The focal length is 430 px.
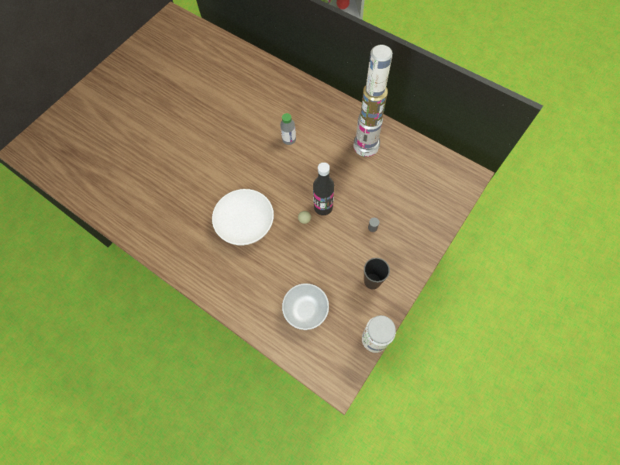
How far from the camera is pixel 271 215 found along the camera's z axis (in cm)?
129.7

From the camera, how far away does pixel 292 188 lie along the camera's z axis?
1.373 m

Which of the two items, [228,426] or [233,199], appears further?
[228,426]

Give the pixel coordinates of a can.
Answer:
[372, 108]

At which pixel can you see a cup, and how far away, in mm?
(375, 272), 1238 mm

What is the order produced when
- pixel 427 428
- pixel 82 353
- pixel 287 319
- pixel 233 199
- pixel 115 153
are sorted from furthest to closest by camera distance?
pixel 82 353, pixel 427 428, pixel 115 153, pixel 233 199, pixel 287 319

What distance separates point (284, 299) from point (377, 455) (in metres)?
1.052

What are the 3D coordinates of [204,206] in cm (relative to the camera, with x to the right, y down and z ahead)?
(-33.0, -8.2, 135.5)

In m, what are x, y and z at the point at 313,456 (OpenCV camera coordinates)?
(0.015, 0.950, 1.826)

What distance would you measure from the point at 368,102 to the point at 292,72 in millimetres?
486

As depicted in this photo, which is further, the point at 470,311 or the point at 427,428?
the point at 470,311

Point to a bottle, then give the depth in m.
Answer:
[323,191], 1.197 m

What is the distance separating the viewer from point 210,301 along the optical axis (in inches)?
48.63

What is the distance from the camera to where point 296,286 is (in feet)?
3.930

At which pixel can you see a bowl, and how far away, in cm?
(242, 217), 133.3 cm

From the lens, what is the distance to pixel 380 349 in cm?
112.2

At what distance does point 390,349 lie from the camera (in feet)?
6.537

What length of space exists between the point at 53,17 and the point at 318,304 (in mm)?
1227

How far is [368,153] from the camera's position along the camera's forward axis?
1393 millimetres

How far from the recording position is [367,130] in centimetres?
129.3

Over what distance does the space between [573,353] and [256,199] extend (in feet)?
5.374
